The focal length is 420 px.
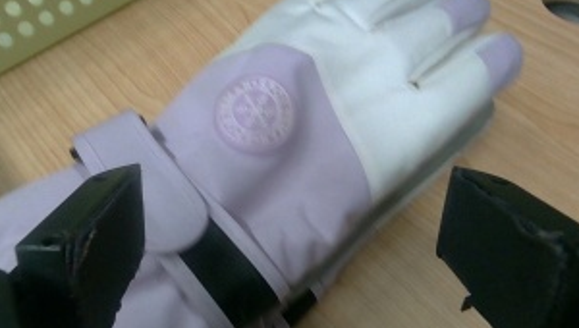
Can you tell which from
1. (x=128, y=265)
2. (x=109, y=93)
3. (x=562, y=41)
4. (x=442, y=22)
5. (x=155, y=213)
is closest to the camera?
(x=128, y=265)

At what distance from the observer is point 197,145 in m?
0.147

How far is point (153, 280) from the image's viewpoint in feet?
0.407

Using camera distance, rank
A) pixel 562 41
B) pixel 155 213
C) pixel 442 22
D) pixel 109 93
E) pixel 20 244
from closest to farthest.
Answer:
pixel 20 244 → pixel 155 213 → pixel 442 22 → pixel 109 93 → pixel 562 41

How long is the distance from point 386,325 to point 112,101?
0.200 meters

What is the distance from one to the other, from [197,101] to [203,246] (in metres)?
0.059

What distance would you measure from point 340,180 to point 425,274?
78 millimetres

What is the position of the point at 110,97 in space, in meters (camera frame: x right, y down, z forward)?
(-0.112, -0.042, 0.255)

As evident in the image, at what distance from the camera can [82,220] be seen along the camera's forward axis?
2.73 inches

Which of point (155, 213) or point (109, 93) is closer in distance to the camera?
point (155, 213)

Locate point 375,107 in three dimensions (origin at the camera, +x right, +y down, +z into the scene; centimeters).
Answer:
(3.1, -2.1, 15.9)

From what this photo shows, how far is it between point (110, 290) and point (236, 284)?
0.054 metres

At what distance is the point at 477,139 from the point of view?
23.7 cm

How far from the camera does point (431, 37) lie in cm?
17.6

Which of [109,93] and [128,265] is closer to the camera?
[128,265]

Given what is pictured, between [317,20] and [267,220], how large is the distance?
8.9cm

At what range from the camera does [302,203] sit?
14.5 cm

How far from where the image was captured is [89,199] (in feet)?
0.253

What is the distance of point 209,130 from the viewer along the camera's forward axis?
0.148 meters

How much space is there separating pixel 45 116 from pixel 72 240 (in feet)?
0.722

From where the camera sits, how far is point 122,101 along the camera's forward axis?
254 millimetres

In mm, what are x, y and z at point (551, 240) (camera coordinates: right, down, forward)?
(41, 12, 70)

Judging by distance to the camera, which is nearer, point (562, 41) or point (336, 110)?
point (336, 110)
